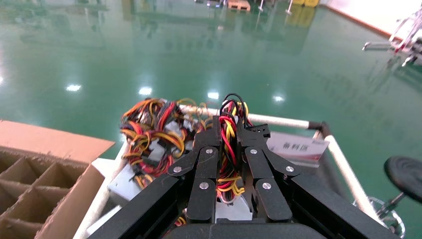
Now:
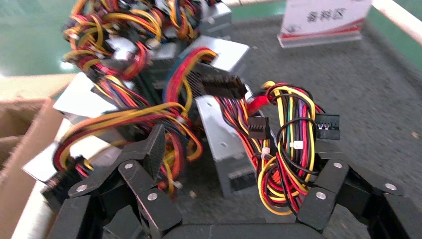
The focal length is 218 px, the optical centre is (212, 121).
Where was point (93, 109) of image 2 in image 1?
[130, 194]
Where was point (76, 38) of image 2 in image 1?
[133, 144]
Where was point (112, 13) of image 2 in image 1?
[158, 133]
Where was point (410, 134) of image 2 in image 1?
out of view
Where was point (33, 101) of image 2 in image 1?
[78, 162]
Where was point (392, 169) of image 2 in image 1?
out of view
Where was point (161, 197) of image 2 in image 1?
on the gripper
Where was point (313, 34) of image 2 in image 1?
[285, 155]
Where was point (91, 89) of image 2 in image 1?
[132, 179]
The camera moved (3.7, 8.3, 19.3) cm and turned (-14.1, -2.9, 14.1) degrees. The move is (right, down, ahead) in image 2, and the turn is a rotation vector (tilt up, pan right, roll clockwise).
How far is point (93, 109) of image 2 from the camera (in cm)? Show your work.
Match in image 1: (130, 194)
Lens distortion: small
Corrected for the turn = (130, 194) rotated by (14.1, 2.9, -14.1) degrees = (159, 153)
Shift in x = 159 - 93 = 66 px
Pixels from centre = 159 - 212 = -53 px
Depth = (focal length * move right - pixels from centre * move ahead) / shift = (218 * 3.7 - (-53) * 19.3) / 66 = (806.6 - (-1022.9)) / 66 = 1829.5 / 66 = 27.7 cm
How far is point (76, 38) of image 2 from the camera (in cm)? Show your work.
Match in image 1: (133, 144)
Lens distortion: small
Corrected for the turn = (133, 144) rotated by (14.1, 2.9, -14.1) degrees = (147, 108)
Shift in x = 147 - 76 = 71 px
Pixels from centre = 147 - 212 = -65 px
Depth = (focal length * move right - pixels from centre * move ahead) / shift = (218 * 3.7 - (-65) * 19.3) / 71 = (806.6 - (-1254.5)) / 71 = 2061.1 / 71 = 29.0 cm
